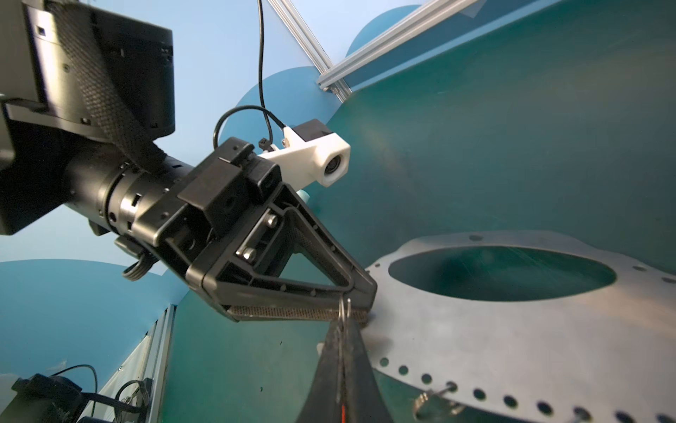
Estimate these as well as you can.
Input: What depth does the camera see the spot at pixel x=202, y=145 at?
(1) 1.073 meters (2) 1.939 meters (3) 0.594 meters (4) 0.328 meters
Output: 3
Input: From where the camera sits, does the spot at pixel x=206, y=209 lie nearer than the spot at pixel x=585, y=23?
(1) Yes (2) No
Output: 1
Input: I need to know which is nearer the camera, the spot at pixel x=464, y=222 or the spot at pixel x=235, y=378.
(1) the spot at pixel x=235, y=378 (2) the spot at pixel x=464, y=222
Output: 2
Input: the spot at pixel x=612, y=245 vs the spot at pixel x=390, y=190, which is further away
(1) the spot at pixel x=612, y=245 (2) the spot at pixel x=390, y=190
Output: 2
